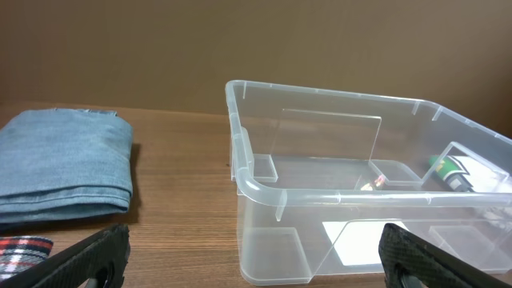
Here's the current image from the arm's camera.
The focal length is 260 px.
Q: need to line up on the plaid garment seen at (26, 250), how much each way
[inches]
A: left by 7.5, then down by 3.9
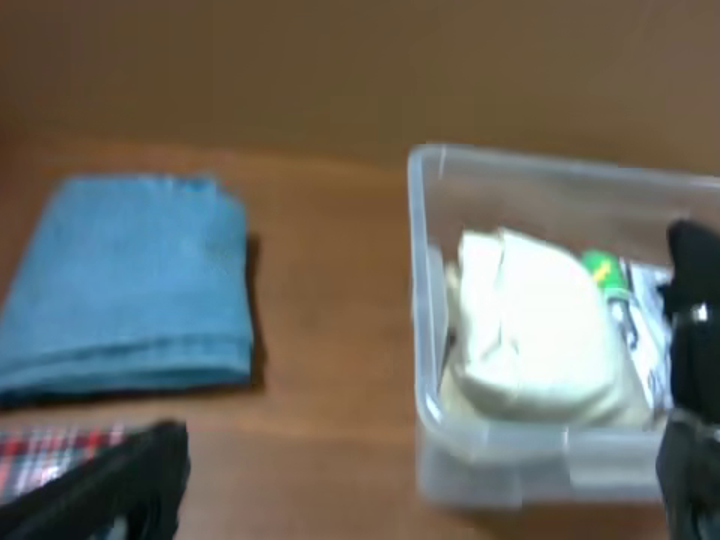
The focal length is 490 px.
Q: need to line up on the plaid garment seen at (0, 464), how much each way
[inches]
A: left by 9.3, then down by 5.6
